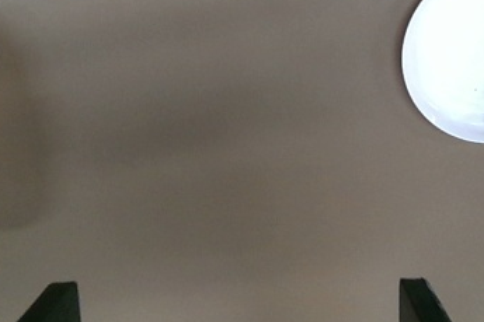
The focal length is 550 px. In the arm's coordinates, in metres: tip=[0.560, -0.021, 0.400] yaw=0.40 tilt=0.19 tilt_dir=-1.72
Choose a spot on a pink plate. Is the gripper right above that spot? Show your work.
Pink plate: pixel (483, 28)
Where the gripper would land: (299, 42)
Offset right in the image ≈ 0.180 m
Offset up in the image ≈ 0.015 m
Image right, in the arm's axes = (cos(yaw), sin(yaw)) = (cos(0.40), sin(0.40)) = (0.921, 0.389)
Image up, in the arm's axes = (-sin(yaw), cos(yaw)) = (-0.389, 0.921)
Move = offset right * image right + offset up * image up = 0.180 * (0.921, 0.389) + 0.015 * (-0.389, 0.921) = (0.160, 0.084) m
Target = tip + move = (0.560, -0.021) + (0.160, 0.084) = (0.720, 0.063) m
Distance to move = sqrt(0.160^2 + 0.084^2) = 0.181 m
Lined up (within 0.02 m)? 0.181 >= 0.02, so no
